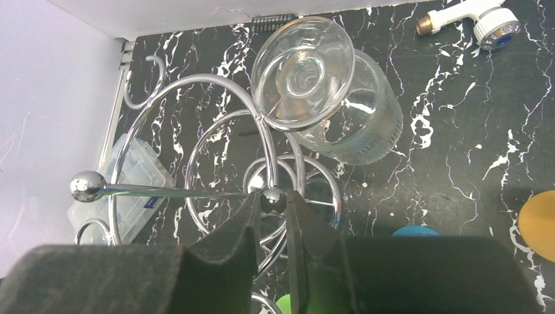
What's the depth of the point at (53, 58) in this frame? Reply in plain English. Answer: The range from the camera to the point at (53, 58) is 0.556 meters.
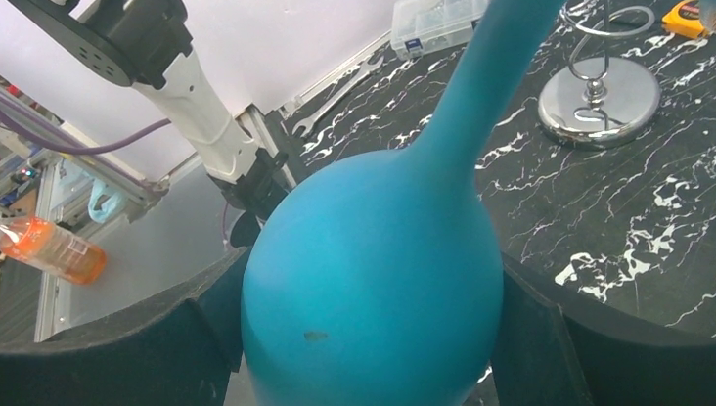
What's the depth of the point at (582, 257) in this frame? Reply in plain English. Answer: The range from the camera to the point at (582, 257) is 0.455 meters.
